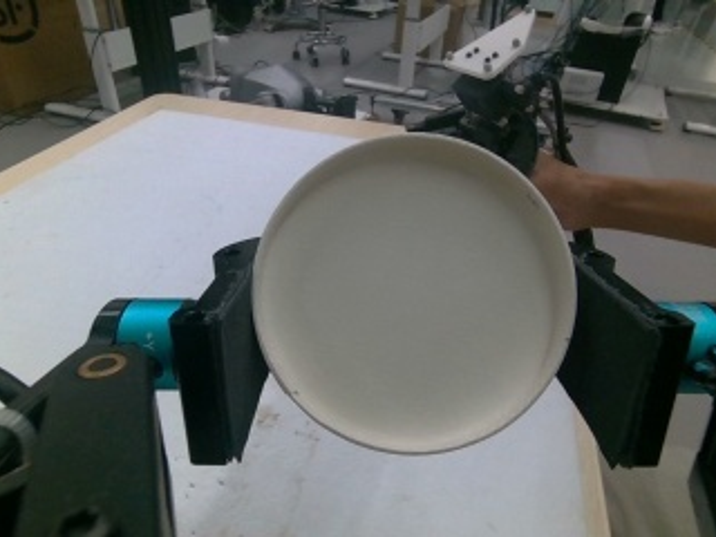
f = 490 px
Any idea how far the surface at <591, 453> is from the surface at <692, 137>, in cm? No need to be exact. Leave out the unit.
285
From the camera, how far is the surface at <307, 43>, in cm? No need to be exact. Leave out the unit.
333
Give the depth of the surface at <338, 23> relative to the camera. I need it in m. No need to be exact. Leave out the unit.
3.97
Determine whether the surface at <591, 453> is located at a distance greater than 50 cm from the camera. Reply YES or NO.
NO
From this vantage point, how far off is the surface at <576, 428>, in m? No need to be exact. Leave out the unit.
0.28
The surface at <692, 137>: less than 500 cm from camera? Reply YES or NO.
YES
